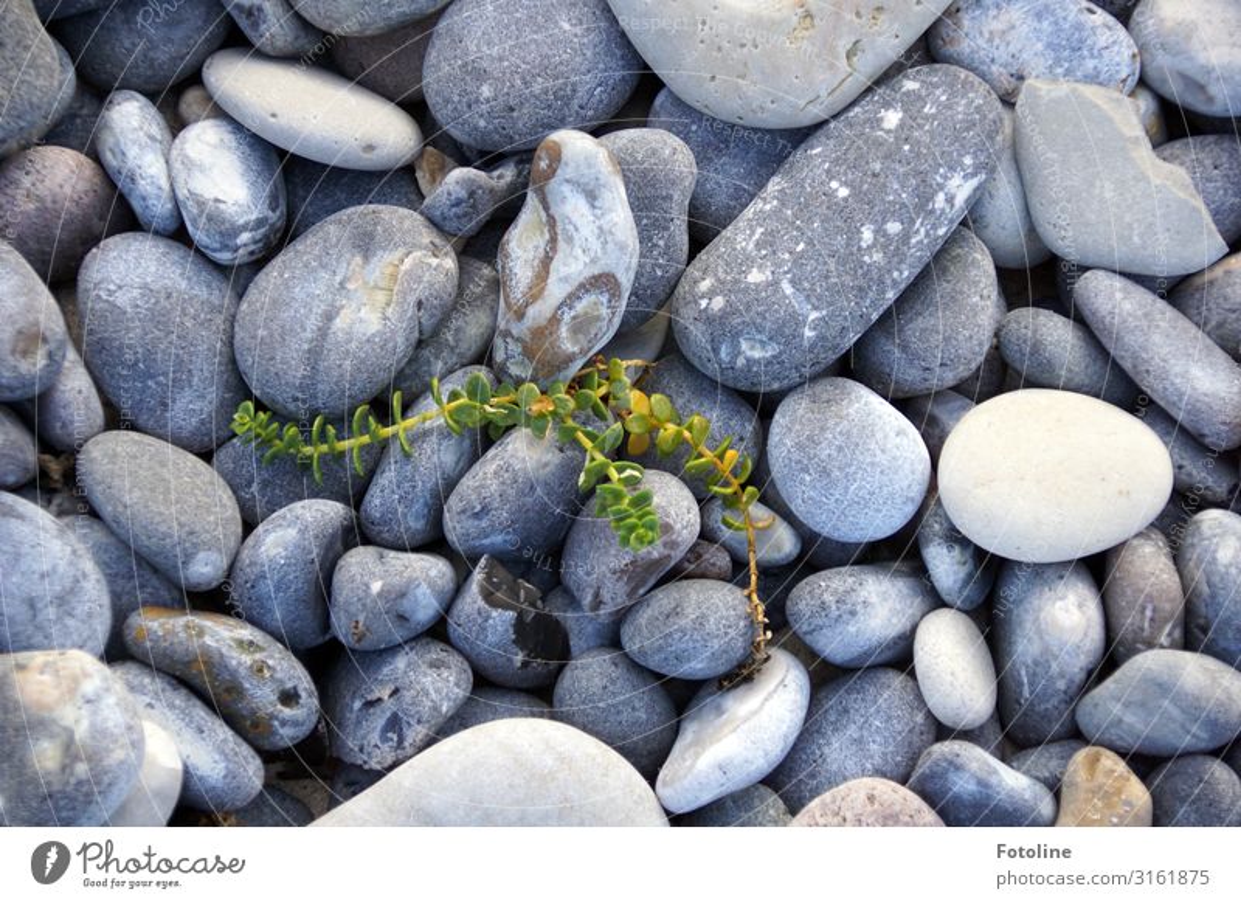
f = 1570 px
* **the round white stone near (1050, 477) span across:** 5.9 centimetres
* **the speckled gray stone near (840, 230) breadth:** 4.3 centimetres
